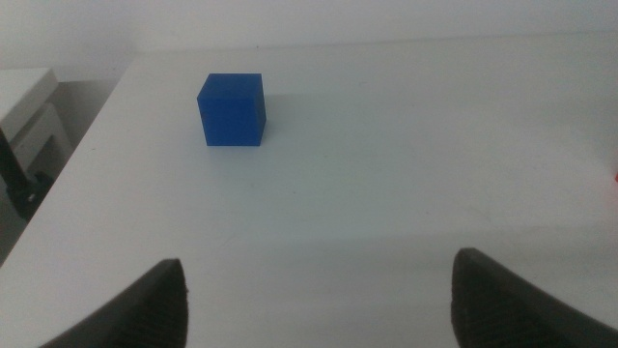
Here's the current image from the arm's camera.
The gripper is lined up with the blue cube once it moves 2.7 inches left and 0.0 inches up.
